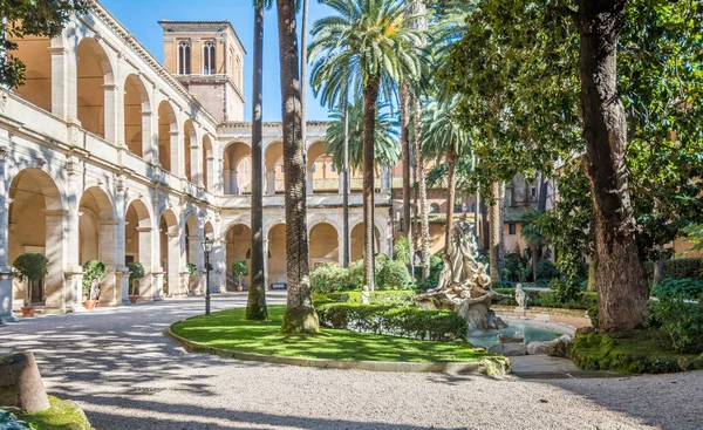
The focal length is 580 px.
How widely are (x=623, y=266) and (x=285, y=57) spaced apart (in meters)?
7.88

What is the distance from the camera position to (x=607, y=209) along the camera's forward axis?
979cm

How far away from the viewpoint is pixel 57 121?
20.9 m

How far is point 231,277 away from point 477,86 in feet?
121

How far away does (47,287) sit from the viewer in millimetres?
20797

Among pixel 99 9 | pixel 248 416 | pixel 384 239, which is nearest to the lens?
pixel 248 416

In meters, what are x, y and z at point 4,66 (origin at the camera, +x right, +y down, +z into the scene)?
(-4.70, -2.01, 7.90)

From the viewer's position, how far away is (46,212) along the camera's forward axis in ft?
68.1

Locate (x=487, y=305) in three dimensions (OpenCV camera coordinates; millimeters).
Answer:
(3351, 2215, 14336)

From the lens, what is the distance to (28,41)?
77.3ft

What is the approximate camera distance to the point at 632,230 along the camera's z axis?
9.77m

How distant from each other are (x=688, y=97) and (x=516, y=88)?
9.80ft

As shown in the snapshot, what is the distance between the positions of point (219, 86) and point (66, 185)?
2603 centimetres

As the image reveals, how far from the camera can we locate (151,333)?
14.0 m

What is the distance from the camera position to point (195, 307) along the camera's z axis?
23.8 metres

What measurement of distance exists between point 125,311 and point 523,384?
17.7 m

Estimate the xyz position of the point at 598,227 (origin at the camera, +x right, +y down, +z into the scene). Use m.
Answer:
(4.22, 0.22, 10.00)

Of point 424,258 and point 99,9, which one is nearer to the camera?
point 99,9

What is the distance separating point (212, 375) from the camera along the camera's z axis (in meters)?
8.34

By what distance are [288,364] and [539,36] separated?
7715 millimetres

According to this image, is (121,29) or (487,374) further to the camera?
(121,29)

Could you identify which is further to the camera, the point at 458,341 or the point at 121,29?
the point at 121,29

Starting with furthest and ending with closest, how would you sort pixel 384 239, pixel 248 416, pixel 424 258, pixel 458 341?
pixel 384 239 → pixel 424 258 → pixel 458 341 → pixel 248 416
